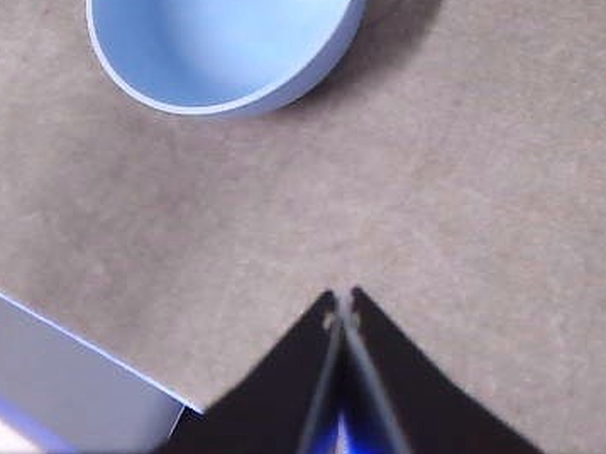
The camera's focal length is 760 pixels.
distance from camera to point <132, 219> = 15.3 inches
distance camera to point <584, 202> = 12.1 inches
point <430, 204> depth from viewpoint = 13.1 inches
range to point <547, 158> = 12.4 inches
